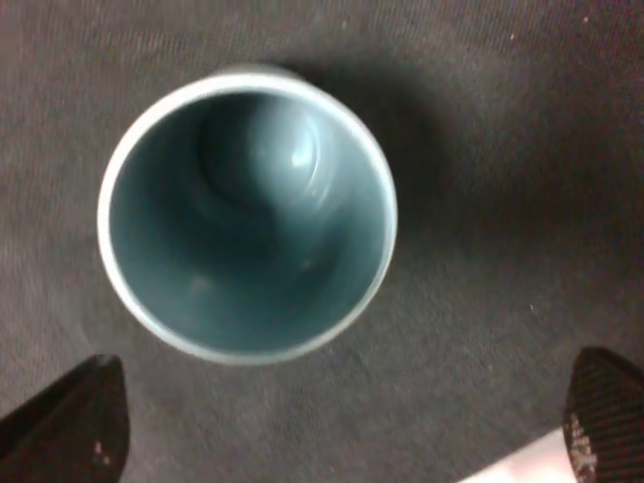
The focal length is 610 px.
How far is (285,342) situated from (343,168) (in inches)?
3.24

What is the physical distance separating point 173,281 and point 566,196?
17.6 cm

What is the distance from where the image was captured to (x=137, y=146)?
0.149 m

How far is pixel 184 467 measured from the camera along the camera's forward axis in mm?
292

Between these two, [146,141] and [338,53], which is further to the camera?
[338,53]

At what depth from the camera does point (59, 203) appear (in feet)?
0.811

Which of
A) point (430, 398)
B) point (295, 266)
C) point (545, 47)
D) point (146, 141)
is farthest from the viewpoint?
point (430, 398)

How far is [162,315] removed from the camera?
159mm

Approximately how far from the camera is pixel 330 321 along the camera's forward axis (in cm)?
16.9

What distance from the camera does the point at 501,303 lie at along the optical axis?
0.280m

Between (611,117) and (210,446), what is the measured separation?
0.230 meters

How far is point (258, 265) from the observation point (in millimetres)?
221

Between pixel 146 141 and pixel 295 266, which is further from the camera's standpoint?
pixel 295 266

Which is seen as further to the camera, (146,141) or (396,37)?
(396,37)

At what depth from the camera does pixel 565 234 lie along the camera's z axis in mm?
272

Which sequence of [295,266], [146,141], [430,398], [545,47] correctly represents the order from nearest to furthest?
[146,141] < [295,266] < [545,47] < [430,398]

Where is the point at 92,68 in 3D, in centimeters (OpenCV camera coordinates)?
(-8.6, -6.4, 23.3)

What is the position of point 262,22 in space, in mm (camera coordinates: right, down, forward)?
(-22, -82, 233)

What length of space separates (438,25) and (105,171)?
0.143 meters

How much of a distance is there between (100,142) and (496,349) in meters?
0.196

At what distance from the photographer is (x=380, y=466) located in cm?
30.2

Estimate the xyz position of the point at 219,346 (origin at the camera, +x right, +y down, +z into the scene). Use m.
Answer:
(-0.027, 0.029, 0.164)
